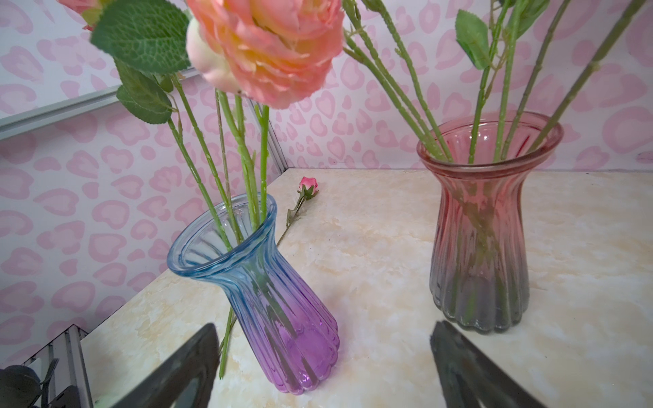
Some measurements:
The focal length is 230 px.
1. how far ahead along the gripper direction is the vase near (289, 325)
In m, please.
0.096
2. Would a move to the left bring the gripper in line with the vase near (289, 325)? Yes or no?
Yes
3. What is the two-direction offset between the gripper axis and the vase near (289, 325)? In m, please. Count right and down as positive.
-0.037, 0.120
